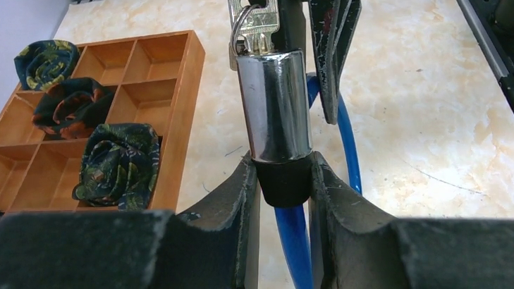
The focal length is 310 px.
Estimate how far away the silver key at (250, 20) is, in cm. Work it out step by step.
True size ≈ 1.9 cm
Opposite edges: (230, 23), (278, 17)
Size in the image = sqrt((278 - 230)^2 + (23 - 17)^2) = 48 px
Distance from the camera = focal length * true size / size in the image = 310 * 1.9 / 48 = 12.3 cm
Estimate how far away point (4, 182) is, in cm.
40.6
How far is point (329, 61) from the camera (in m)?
0.151
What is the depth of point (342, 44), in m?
0.178
